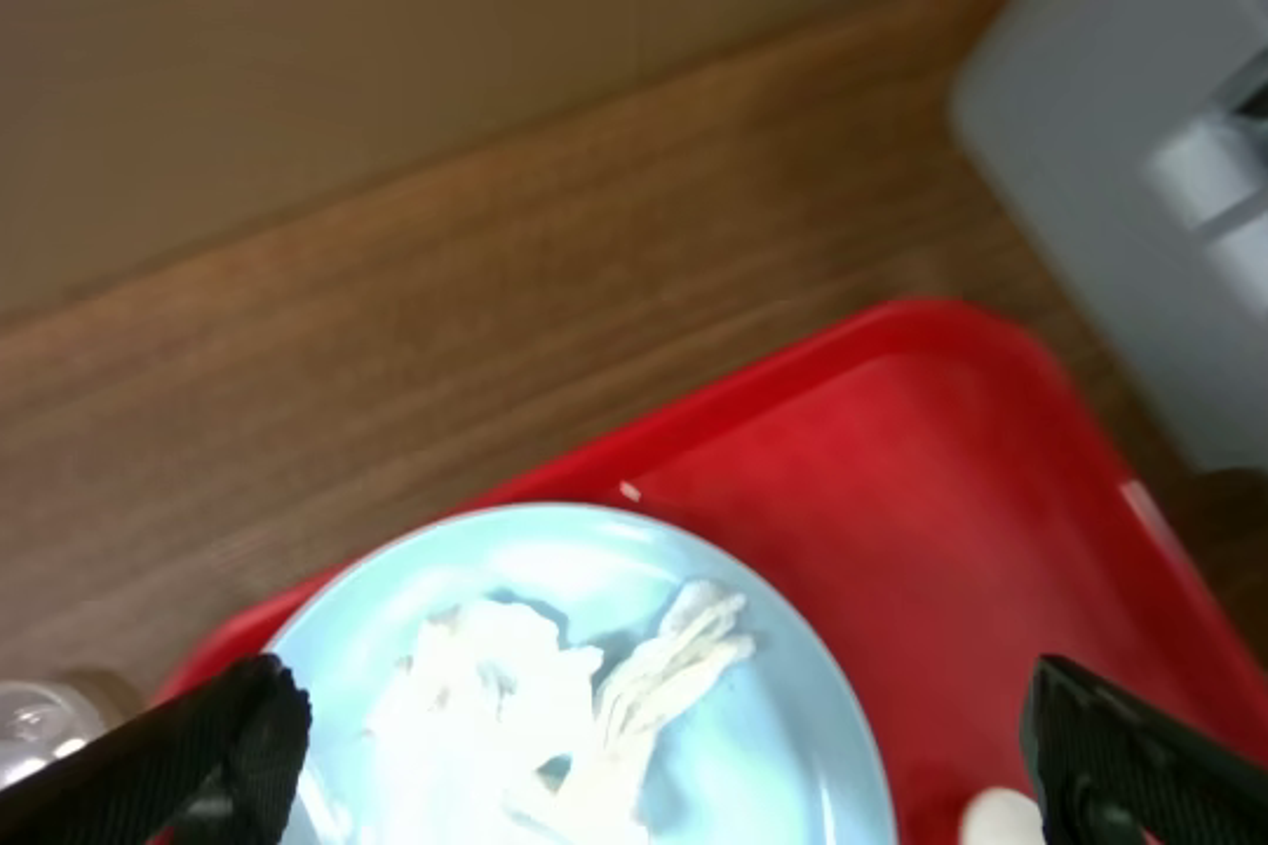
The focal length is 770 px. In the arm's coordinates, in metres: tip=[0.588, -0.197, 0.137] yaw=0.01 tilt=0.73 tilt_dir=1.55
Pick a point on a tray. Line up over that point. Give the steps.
Tray: at (893, 465)
Going straight down, the gripper lands at: (646, 660)
Offset right in the image ≈ 0.078 m
Offset up in the image ≈ 0.060 m
Image right, in the arm's axes = (cos(yaw), sin(yaw)) = (cos(0.01), sin(0.01)) = (1.000, 0.010)
Image up, in the arm's axes = (-sin(yaw), cos(yaw)) = (-0.010, 1.000)
Move = offset right × image right + offset up × image up = 0.078 × (1.000, 0.010) + 0.060 × (-0.010, 1.000) = (0.077, 0.061) m
Target = tip + move = (0.588, -0.197) + (0.077, 0.061) = (0.665, -0.136) m
Distance to move = √(0.077² + 0.061²) = 0.098 m
Lined up to begin with (within 0.02 m)? 0.098 ≥ 0.02, so no
